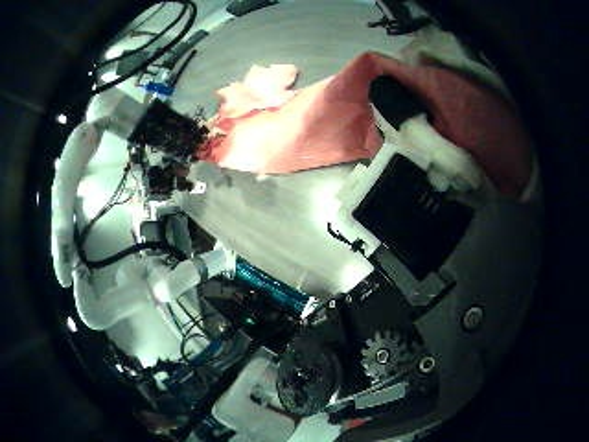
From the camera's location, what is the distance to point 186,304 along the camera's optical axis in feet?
9.33

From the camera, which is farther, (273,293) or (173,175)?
(273,293)

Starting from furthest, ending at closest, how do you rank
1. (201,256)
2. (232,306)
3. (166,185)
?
(232,306)
(201,256)
(166,185)

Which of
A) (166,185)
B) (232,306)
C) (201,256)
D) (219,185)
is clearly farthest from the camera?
(232,306)

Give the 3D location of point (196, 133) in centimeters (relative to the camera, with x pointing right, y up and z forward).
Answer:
(-18.3, 16.5, 21.2)

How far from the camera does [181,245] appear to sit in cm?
130.5

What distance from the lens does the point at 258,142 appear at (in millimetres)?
275

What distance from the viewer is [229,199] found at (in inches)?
15.00

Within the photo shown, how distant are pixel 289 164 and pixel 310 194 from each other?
0.07m

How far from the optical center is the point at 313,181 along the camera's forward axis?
0.901 ft

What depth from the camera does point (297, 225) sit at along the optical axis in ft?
1.00

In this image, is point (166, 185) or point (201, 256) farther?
point (201, 256)

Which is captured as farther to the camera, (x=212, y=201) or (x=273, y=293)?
(x=273, y=293)

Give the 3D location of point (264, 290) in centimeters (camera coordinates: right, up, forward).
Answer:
(-9.9, -28.6, 50.3)

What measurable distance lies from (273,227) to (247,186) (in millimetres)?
125

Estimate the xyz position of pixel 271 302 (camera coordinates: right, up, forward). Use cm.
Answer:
(-7.1, -34.0, 49.5)

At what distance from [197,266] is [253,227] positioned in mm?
265

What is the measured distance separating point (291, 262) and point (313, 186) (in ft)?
0.60

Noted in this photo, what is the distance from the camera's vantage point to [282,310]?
0.49 meters

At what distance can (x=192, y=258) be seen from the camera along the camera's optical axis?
1.382ft

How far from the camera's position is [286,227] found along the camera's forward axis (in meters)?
0.32

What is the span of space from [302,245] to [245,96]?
15.73 inches

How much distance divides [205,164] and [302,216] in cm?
37.9
